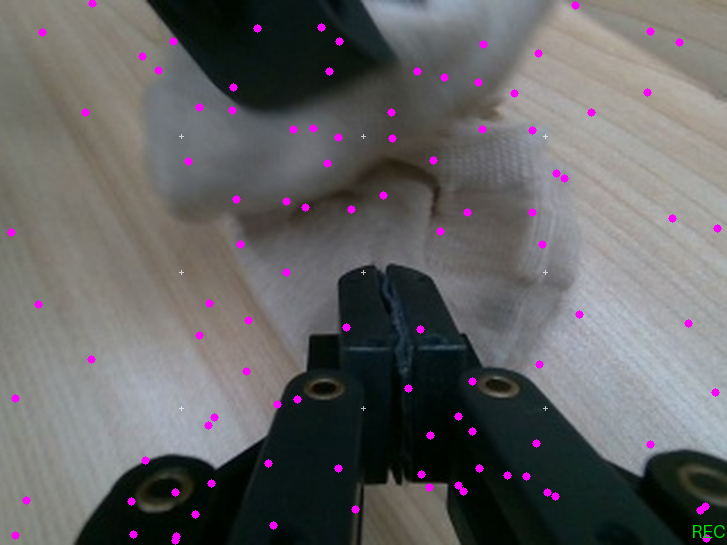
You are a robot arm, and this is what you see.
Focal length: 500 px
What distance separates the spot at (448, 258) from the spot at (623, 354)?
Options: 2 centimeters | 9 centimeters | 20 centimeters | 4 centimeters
4 centimeters
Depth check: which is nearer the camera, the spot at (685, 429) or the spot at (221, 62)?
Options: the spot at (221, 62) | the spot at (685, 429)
the spot at (221, 62)
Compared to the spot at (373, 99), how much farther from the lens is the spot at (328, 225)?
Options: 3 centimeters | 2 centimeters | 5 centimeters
5 centimeters
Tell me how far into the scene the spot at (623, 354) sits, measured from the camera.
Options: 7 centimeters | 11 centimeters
11 centimeters
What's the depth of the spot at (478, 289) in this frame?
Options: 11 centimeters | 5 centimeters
11 centimeters
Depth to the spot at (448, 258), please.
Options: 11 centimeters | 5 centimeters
11 centimeters
